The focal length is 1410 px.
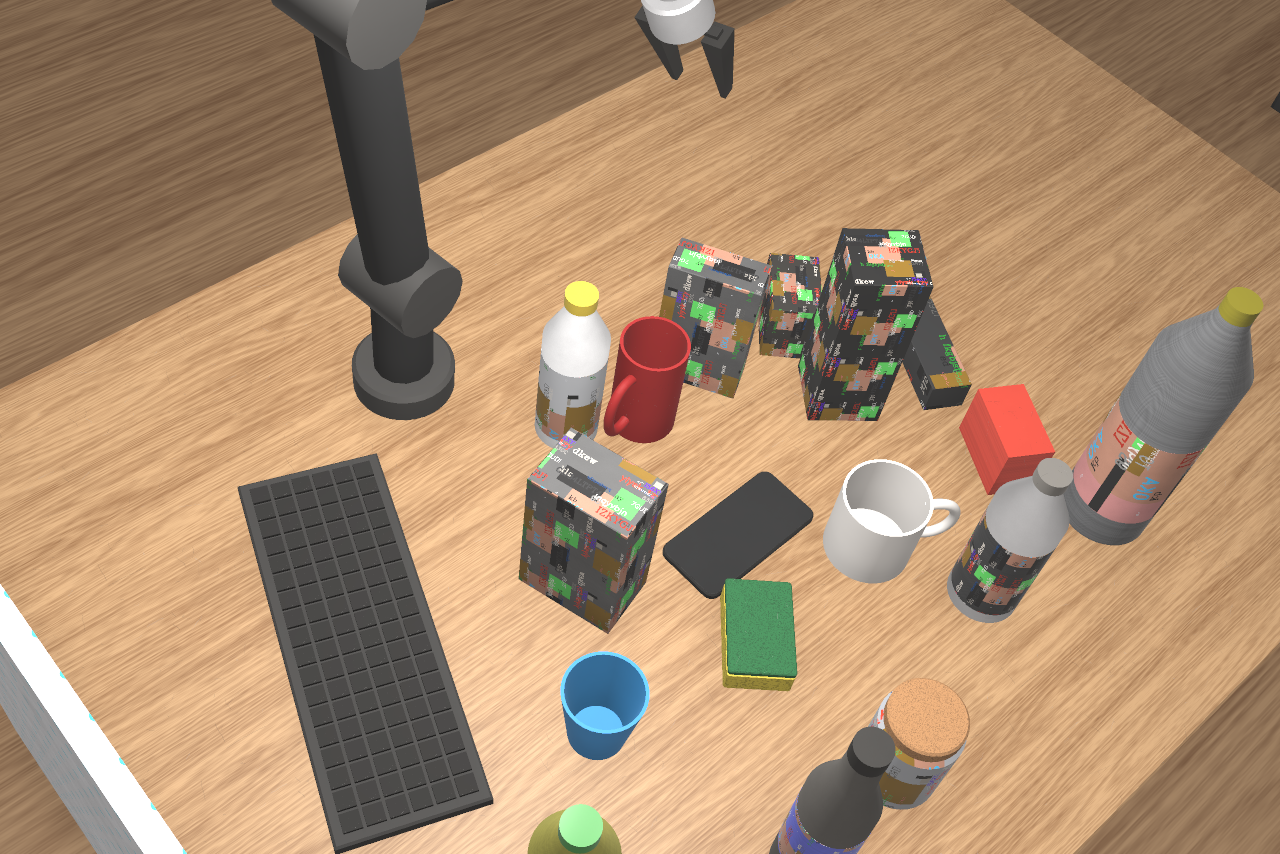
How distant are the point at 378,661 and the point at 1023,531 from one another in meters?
0.558

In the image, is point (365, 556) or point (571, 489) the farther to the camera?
point (365, 556)

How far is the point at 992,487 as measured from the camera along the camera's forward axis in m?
1.382

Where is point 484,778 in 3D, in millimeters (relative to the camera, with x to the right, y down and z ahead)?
(-127, 287, 1147)

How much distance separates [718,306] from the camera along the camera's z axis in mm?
1331

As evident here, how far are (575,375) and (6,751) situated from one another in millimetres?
982

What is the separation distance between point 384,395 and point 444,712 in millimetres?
324

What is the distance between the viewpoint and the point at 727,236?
5.132ft

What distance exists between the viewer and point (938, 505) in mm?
1289

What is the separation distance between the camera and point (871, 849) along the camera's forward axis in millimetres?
1163

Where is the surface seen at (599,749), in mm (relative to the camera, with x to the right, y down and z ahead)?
(-33, 264, 1153)

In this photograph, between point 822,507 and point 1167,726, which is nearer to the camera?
point 1167,726

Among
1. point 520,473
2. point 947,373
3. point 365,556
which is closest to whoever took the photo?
point 365,556

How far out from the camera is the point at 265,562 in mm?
1242

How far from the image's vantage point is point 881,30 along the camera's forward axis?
1.816m

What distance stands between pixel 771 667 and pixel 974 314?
525 millimetres

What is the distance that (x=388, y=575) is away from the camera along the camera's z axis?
124.4cm
